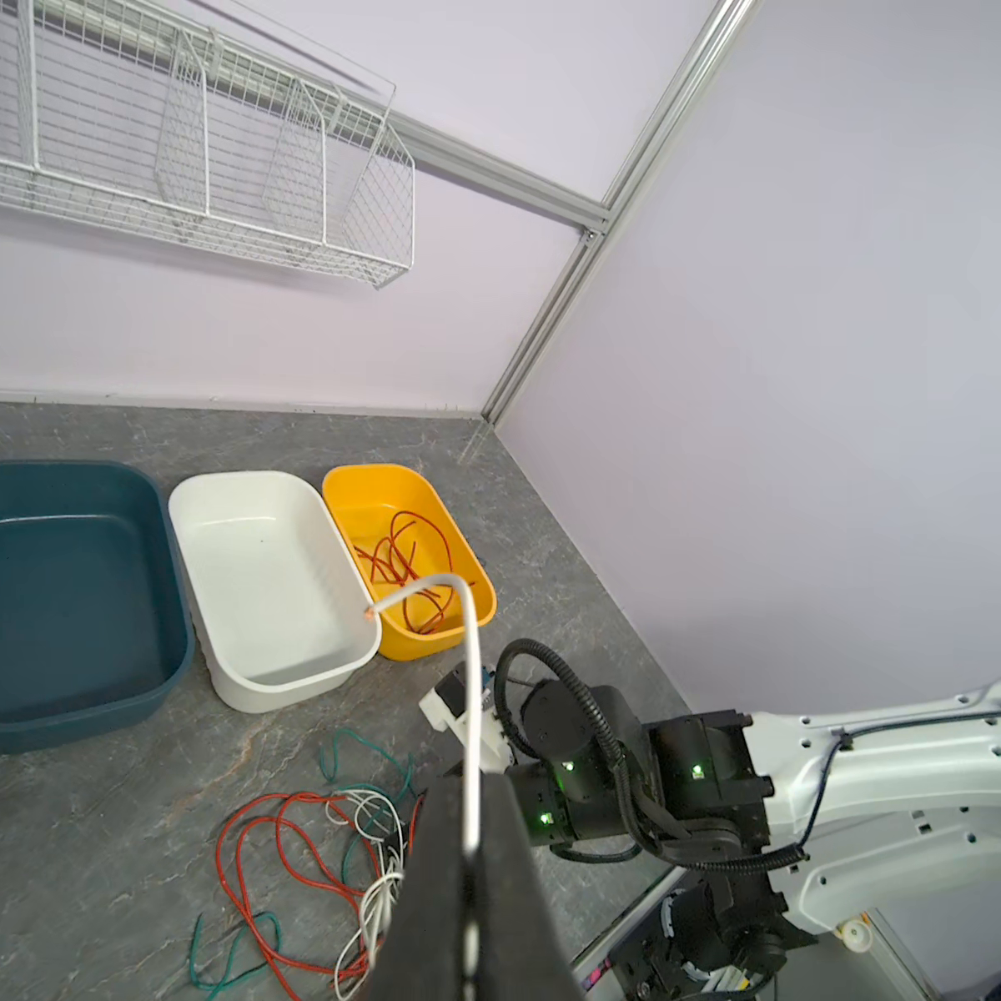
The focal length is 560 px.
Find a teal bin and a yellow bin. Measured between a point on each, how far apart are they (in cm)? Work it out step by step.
Teal bin: at (65, 644), depth ≈ 48.3 cm
Yellow bin: at (376, 491), depth ≈ 76.7 cm
Offset in the image plane ≈ 25.8 cm
Depth offset = 76.7 − 48.3 = 28.4 cm
Straight-line distance = √(offset in the image plane² + depth offset²) = √(25.8² + 28.4²) = 38.4 cm
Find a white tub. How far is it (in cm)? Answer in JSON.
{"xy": [288, 637], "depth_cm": 58.8}
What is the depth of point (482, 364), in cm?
105.7
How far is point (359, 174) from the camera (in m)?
0.691
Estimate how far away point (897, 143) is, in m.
0.655
